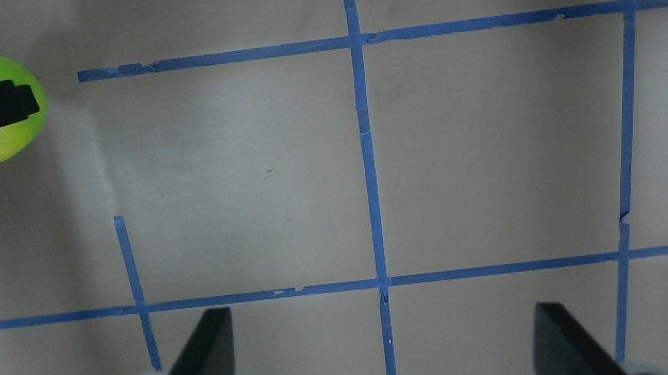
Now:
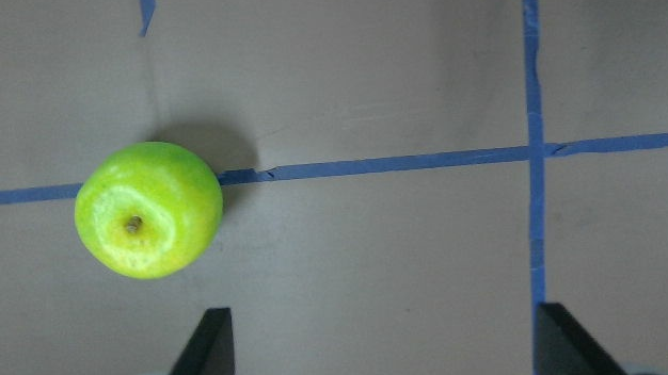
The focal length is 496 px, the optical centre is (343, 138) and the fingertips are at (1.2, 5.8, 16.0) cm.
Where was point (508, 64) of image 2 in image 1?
out of view
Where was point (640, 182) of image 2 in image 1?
[437, 61]
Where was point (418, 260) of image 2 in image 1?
[274, 131]
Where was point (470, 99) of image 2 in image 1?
[300, 1]
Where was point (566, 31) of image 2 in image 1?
out of view
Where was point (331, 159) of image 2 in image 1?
[199, 53]
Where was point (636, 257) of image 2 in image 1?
[440, 120]
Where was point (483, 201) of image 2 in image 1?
[319, 82]
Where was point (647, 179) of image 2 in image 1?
[442, 58]
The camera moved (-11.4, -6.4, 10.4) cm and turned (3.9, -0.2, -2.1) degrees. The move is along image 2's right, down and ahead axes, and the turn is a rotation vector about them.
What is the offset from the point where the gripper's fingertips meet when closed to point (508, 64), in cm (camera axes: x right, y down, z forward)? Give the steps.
Same point in image 1: out of view, so can't triangulate
Estimated depth: about 32.0 cm
Right of the camera = (x - centre x) * depth / focal length = (508 - 343) * 32.0 / 496 = 10.6 cm
Down from the camera = (y - centre y) * depth / focal length = (64 - 138) * 32.0 / 496 = -4.8 cm
From the fingertips = (right, down, depth) - fingertips = (10.6, -4.8, 32.0) - (1.2, 5.8, 16.0) = (9.4, -10.6, 16.0) cm
Is that point where the fingertips would close? no
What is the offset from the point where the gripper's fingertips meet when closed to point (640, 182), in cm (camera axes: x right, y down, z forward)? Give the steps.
Same point in image 1: (437, 61)
Lens distortion: small
With the camera's turn undone = (437, 61) rotated by (-3.9, 0.2, 2.1) degrees = (440, 99)
Shift in x = 440 - 640 = -200 px
Pixels from centre = 440 - 343 = 97 px
Depth = (focal length * move right - pixels from centre * move ahead) / shift = (496 * (-11.4) - 97 * 10.4) / (-200) = (-5654.4 - 1008.8) / (-200) = -6663.2 / (-200) = 33.3 cm
Right of the camera = (x - centre x) * depth / focal length = (640 - 343) * 33.3 / 496 = 19.9 cm
Down from the camera = (y - centre y) * depth / focal length = (182 - 138) * 33.3 / 496 = 3.0 cm
From the fingertips = (right, down, depth) - fingertips = (19.9, 3.0, 33.3) - (1.2, 5.8, 16.0) = (18.7, -2.8, 17.3) cm
Is that point where the fingertips would close? no
